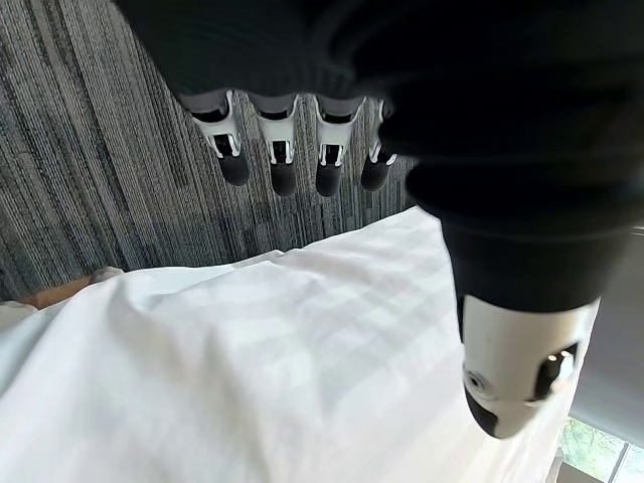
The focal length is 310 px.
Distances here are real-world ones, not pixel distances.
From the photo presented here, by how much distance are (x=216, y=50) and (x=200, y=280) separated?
253 mm

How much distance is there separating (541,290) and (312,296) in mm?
256

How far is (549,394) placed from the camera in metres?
0.069

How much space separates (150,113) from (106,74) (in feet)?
0.238

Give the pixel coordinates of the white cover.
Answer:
(252,372)

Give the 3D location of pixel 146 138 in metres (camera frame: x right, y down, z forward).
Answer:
(-0.301, -0.199, 0.526)

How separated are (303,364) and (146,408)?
0.102m

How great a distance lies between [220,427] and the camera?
19.3cm

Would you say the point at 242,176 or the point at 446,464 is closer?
the point at 242,176

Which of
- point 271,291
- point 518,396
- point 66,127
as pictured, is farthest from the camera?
point 66,127

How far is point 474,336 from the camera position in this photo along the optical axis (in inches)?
2.77

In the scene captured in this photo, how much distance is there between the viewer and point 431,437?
23.4 centimetres

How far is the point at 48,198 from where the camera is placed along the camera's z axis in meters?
0.458

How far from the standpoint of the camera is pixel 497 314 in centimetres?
6.3

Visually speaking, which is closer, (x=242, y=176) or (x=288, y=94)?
(x=288, y=94)

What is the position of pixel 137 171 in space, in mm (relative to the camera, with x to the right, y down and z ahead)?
(-316, -143, 526)

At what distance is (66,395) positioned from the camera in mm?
188

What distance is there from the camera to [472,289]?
6.5 centimetres
